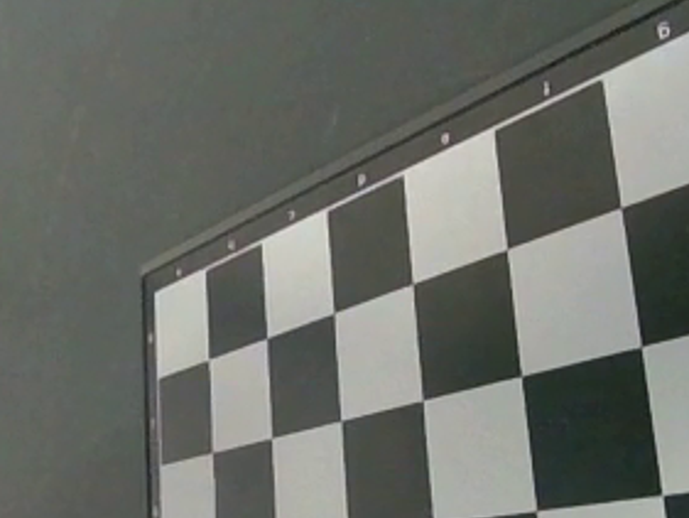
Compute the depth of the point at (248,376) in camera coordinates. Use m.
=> around 0.302 m
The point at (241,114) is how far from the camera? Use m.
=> around 0.358 m
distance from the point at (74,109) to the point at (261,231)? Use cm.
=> around 19.4 cm
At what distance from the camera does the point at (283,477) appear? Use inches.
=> around 11.1 in
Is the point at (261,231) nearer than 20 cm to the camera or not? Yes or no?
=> no
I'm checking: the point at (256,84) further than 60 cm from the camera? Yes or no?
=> no
